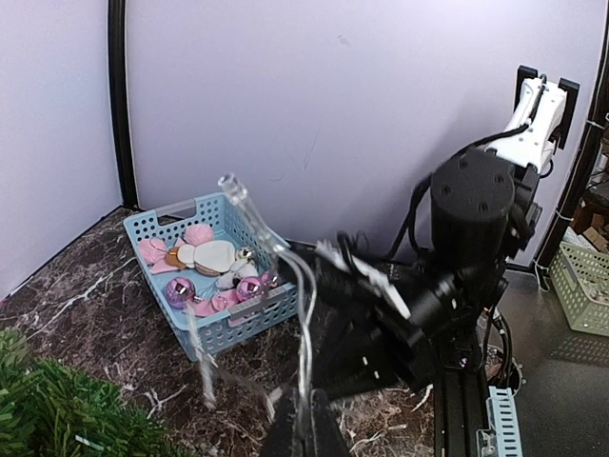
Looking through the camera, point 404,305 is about 22 cm away.
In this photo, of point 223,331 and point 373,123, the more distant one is point 373,123.
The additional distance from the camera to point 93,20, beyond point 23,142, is 7 cm.
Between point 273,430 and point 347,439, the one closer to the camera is point 273,430.
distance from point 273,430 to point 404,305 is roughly 18 cm
